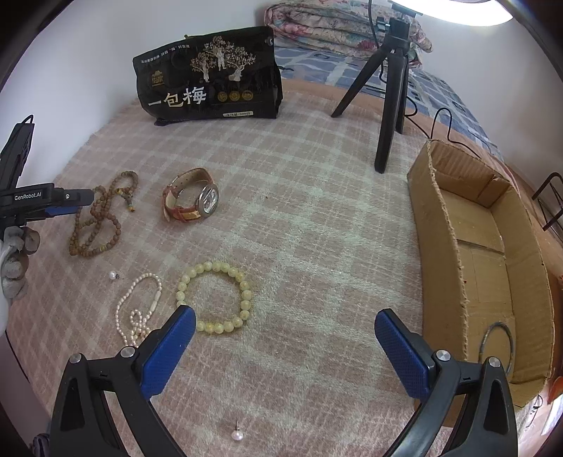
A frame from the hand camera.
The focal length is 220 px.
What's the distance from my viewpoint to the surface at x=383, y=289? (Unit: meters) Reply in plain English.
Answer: The distance between the lens and the surface at x=383, y=289 is 0.160 meters.
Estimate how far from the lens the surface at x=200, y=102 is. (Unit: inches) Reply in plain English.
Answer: The surface at x=200, y=102 is at a depth of 10.3 inches.
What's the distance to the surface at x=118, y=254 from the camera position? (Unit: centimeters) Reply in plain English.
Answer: The surface at x=118, y=254 has a depth from the camera of 17.6 centimeters.
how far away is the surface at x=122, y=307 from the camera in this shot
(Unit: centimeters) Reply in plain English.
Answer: Along the camera's viewing axis, the surface at x=122, y=307 is 15.0 centimeters out.
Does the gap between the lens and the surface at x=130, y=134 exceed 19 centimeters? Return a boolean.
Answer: true
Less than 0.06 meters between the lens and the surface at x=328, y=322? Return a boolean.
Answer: false
